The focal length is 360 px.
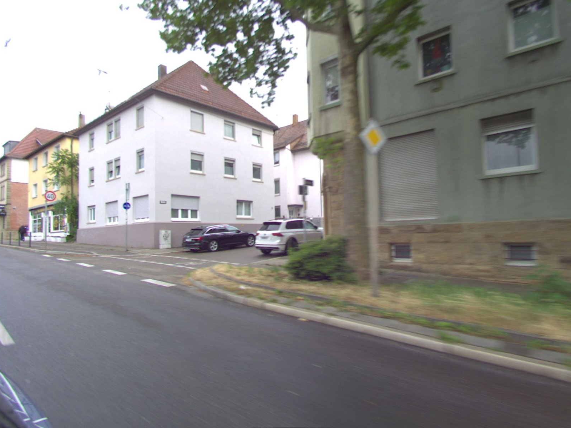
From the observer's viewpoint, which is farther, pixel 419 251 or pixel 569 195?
pixel 419 251

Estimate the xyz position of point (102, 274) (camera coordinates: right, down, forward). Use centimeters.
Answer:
(-543, 174, 1070)

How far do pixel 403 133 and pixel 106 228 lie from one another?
75.0ft

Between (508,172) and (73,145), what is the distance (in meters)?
34.8

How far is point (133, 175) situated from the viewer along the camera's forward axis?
23870 millimetres

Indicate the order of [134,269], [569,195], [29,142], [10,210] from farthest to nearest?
1. [29,142]
2. [10,210]
3. [134,269]
4. [569,195]

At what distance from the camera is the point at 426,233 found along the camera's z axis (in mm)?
10678

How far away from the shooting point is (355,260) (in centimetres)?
645

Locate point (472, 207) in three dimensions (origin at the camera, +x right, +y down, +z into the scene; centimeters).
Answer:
(525, -18, 989)

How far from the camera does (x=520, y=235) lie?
907 centimetres

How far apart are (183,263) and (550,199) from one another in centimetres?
1273

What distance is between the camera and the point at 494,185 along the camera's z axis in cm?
952

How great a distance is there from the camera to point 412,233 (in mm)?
10981

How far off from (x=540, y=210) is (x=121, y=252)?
20.2m

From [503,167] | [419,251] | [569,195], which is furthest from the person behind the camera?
[419,251]

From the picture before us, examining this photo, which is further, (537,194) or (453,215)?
(453,215)

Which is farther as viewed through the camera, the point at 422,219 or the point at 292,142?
the point at 292,142

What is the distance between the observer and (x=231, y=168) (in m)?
28.8

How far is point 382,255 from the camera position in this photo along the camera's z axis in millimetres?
5528

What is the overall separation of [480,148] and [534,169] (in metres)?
1.42

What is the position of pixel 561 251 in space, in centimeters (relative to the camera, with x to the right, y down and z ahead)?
(669, 88, 850)

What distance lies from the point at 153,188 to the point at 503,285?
63.0 ft

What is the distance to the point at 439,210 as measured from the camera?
34.9 feet
